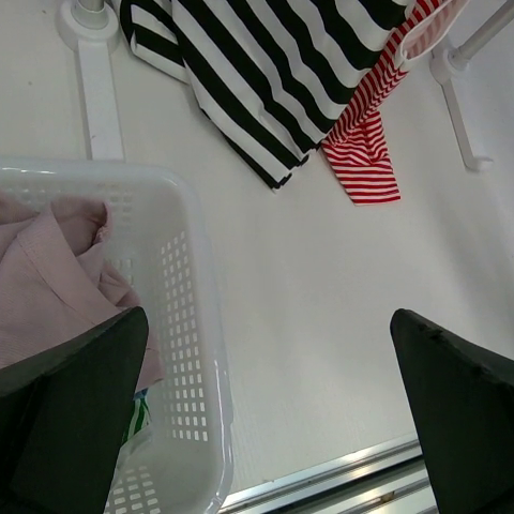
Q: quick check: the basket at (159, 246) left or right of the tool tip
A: left
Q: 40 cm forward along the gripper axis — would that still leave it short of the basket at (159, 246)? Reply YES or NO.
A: NO
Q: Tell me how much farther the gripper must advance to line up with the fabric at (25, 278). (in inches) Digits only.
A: 2.9
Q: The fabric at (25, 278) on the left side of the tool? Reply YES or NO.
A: YES
